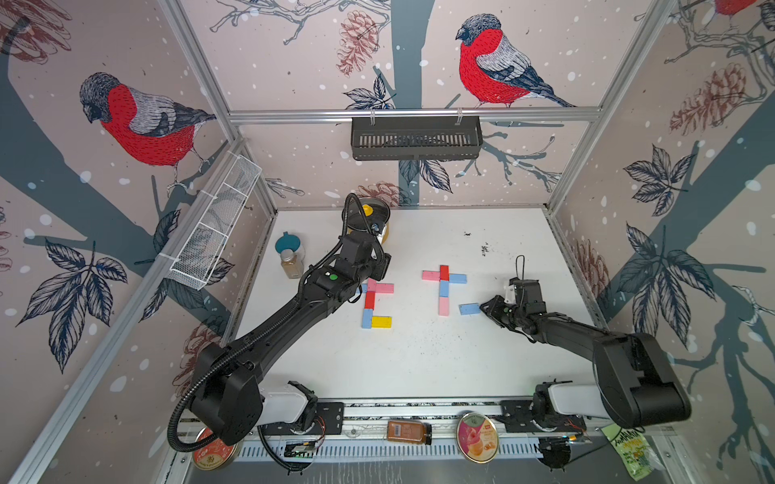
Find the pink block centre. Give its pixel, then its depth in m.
(381, 287), 0.980 m
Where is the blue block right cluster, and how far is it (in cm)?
(462, 279), 100.0 cm
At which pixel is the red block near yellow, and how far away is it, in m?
(444, 274), 1.019 m
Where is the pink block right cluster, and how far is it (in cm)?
(426, 275), 101.5 cm
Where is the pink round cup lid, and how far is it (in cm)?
(477, 435), 69.2 cm
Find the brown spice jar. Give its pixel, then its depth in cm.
(292, 261), 96.3 cm
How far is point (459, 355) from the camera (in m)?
0.85
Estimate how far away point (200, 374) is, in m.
0.42
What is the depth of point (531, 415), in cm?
73.7
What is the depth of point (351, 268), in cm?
60.7
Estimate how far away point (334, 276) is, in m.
0.58
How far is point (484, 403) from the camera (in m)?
0.78
